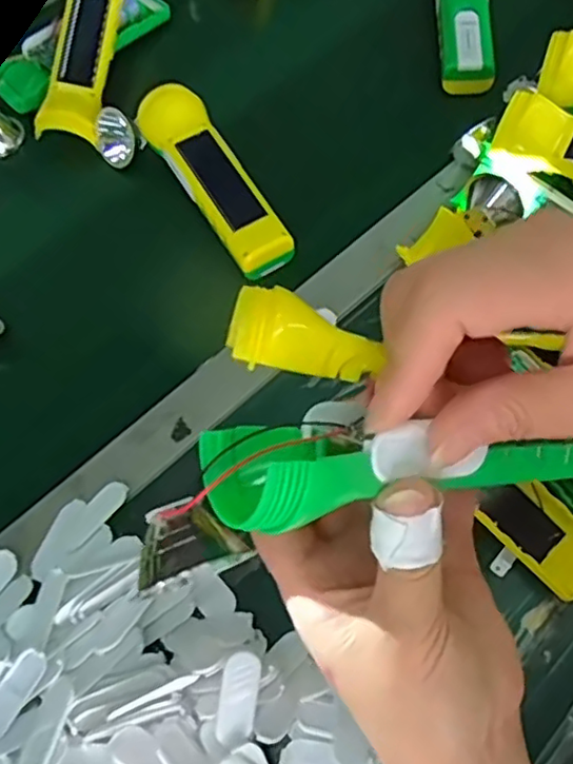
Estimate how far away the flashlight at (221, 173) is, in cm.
49.0
